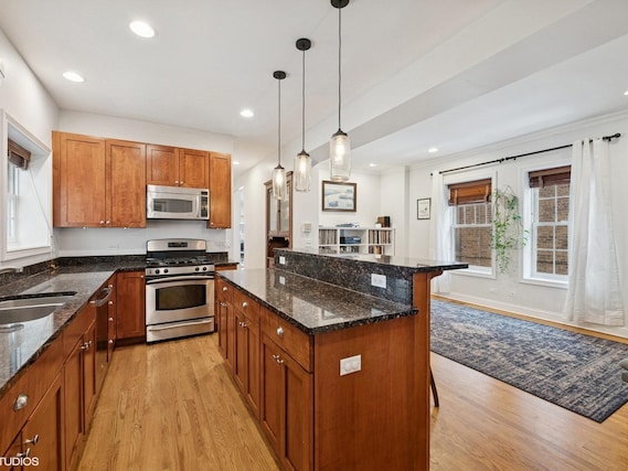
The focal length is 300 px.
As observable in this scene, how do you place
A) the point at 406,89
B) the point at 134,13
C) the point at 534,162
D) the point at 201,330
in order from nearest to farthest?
the point at 134,13
the point at 406,89
the point at 201,330
the point at 534,162

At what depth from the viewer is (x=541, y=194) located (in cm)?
488

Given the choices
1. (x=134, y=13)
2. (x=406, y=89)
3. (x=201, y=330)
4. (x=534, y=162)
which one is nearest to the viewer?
(x=134, y=13)

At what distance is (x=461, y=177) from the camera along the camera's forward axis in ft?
19.0

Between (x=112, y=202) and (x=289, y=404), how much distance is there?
135 inches

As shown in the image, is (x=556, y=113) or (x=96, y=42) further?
(x=556, y=113)

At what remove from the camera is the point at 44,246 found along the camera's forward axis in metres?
3.05

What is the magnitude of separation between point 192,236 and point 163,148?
1.28 meters

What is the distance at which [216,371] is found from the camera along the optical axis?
283 centimetres

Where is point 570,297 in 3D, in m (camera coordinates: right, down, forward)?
(3.49, 0.84, 4.24)

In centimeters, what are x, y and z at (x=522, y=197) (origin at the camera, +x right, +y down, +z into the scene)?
(332, -60, 493)

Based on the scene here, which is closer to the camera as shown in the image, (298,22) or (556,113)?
(298,22)

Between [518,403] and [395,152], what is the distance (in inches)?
170

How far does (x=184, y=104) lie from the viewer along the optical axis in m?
3.44

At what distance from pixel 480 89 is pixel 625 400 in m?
2.69

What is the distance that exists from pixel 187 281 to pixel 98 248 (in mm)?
1340

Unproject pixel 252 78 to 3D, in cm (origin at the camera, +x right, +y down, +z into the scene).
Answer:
(-62, -155, 292)

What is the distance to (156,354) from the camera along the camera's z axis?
10.4 feet

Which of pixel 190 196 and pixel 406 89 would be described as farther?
pixel 190 196

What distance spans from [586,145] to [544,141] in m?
0.59

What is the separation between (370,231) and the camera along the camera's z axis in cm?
643

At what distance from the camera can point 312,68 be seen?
2746 mm

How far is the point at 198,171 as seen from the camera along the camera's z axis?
4103 mm
